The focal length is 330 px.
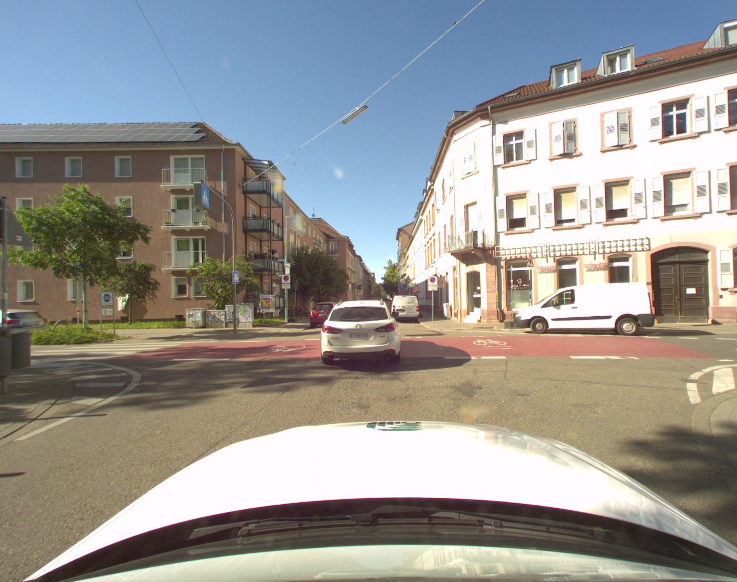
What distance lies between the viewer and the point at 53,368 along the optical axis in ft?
26.9

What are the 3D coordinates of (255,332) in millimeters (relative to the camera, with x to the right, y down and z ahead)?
(-5669, 2097, 17250)

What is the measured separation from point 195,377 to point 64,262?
13.6 meters

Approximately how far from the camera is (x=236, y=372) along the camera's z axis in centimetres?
709

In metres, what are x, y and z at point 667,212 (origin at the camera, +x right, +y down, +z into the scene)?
(14.54, -3.78, 15.34)

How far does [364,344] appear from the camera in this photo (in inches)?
269

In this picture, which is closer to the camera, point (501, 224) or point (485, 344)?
point (485, 344)

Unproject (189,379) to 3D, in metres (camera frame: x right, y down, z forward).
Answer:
(-3.41, 1.67, 6.61)

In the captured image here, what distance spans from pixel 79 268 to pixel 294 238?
22347 mm

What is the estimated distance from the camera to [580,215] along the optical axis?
16686mm

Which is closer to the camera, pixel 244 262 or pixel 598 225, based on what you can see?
pixel 598 225

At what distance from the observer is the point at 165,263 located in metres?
23.8

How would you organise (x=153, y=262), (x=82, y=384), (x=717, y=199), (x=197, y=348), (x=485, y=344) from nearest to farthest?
(x=82, y=384), (x=485, y=344), (x=197, y=348), (x=717, y=199), (x=153, y=262)

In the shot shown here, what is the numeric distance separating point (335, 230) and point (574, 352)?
5590 cm

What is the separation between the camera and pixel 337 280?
3307cm

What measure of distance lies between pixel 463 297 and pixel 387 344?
14495mm

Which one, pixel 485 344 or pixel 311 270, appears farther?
pixel 311 270

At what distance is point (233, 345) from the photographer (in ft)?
39.5

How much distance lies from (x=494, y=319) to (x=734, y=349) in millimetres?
10589

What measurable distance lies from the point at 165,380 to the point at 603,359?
30.5 feet

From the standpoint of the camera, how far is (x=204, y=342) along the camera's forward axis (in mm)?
13786

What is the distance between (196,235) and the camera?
23.8 m

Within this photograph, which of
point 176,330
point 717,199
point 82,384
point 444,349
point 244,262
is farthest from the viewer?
point 244,262
